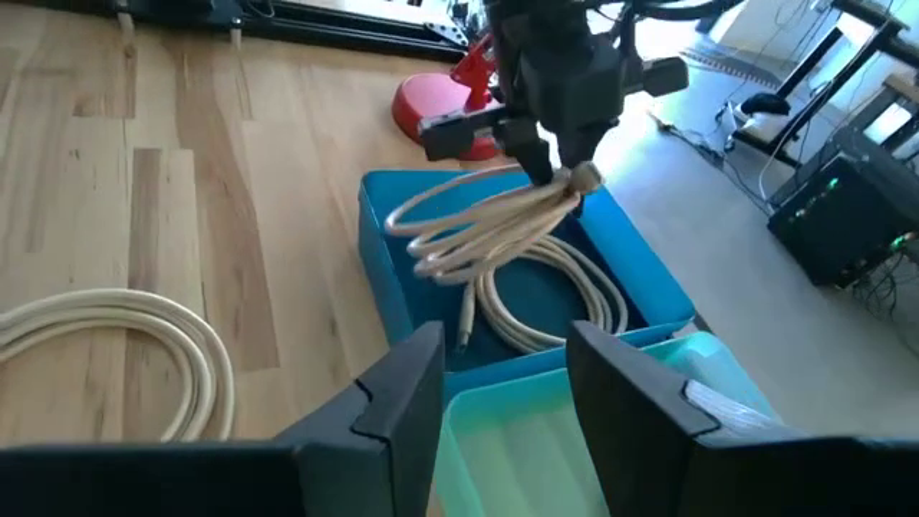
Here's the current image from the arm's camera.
- Is the pale green plastic bin at pixel (514, 467) currently to the right of your hand? Write 1 for yes and 0 for no.
= 1
- Will the fingertips go beyond the pale green plastic bin at pixel (514, 467) if the gripper is pushed forward 11 cm? Write 1 for yes and 0 for no.
= 0
- the move from the blue bin at pixel (540, 296) to the pale green plastic bin at pixel (514, 467) in camera left/right, up/down, forward/back? [centimeters] Round it.
= left: 4, then down: 11, then back: 12
